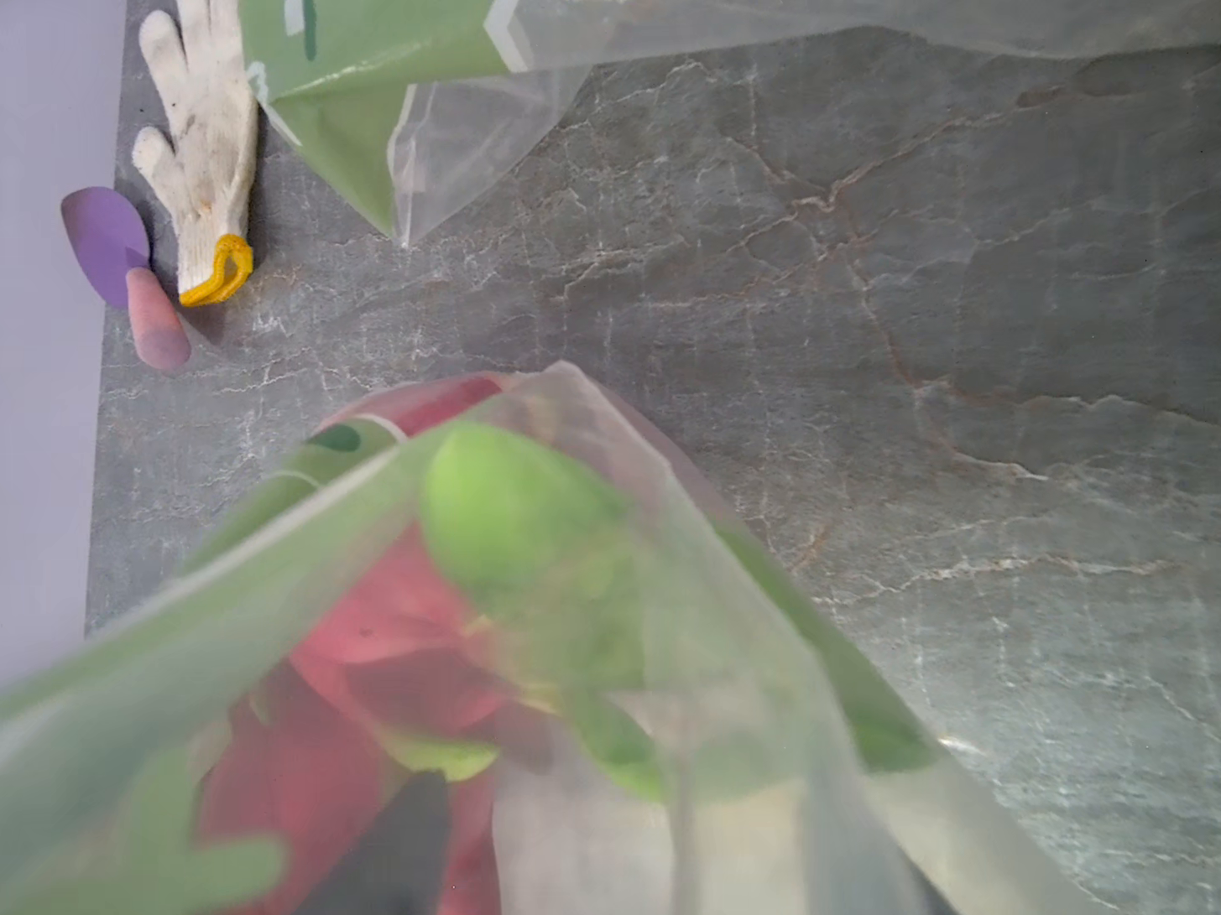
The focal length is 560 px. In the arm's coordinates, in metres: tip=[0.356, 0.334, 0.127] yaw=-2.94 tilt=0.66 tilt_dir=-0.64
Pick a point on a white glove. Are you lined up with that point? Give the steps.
White glove: at (198, 179)
Spot straight below the gripper: (773, 645)
Gap right in the image: about -0.346 m
Gap up in the image: about 0.227 m
Image right, in the arm's axes = (cos(yaw), sin(yaw)) = (cos(-2.94), sin(-2.94)) = (-0.980, -0.200)
Image up, in the arm's axes = (-sin(yaw), cos(yaw)) = (0.200, -0.980)
Move = gap right * image right + gap up * image up = -0.346 * (-0.980, -0.200) + 0.227 * (0.200, -0.980) = (0.384, -0.153) m
New position = tip + move = (0.356, 0.334) + (0.384, -0.153) = (0.740, 0.181) m
Distance to move = sqrt(0.384^2 + (-0.153)^2) = 0.413 m
Lined up (within 0.02 m)? 0.413 >= 0.02, so no
